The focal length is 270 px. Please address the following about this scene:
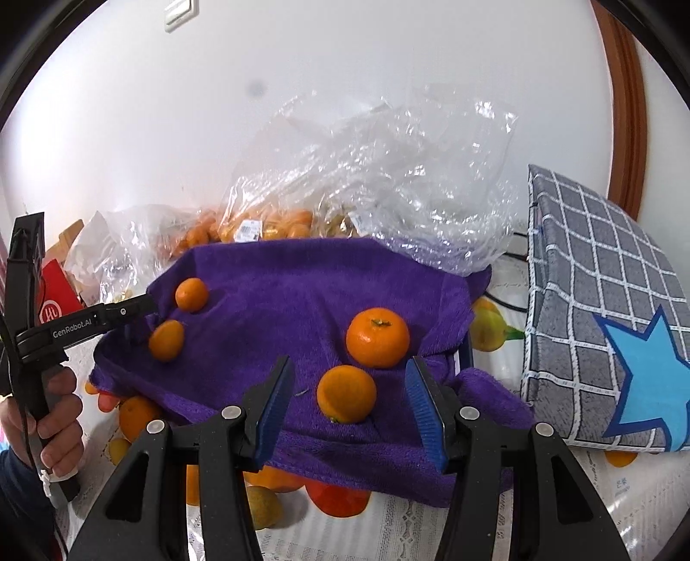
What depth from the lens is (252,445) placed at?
0.194 feet

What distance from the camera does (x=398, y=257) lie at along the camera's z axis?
243 mm

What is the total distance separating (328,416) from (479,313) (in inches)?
6.19

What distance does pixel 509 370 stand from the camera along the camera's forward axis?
0.540 feet

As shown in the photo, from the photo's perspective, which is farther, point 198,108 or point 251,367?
point 198,108

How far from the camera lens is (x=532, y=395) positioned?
0.13 m

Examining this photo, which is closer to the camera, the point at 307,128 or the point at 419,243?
the point at 419,243

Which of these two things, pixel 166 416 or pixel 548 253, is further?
pixel 548 253

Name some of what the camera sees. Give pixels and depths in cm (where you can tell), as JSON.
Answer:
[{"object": "grey checked cushion", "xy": [604, 302]}, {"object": "purple towel", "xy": [302, 302], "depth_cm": 24.8}, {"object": "larger orange", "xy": [378, 338], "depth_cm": 16.3}]

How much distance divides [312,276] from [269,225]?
0.395 feet

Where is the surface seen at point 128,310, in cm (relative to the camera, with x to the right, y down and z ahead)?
(-18.5, 1.4, 16.4)

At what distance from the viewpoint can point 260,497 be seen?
0.10 meters

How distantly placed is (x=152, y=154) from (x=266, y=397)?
64.0 cm

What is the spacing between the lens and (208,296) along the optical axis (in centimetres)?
27.6

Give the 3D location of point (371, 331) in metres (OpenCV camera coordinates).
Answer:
(0.014, 0.023, 0.166)

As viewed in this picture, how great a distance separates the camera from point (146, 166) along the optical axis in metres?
0.43

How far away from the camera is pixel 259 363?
0.20 meters

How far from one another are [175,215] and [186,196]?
124 mm
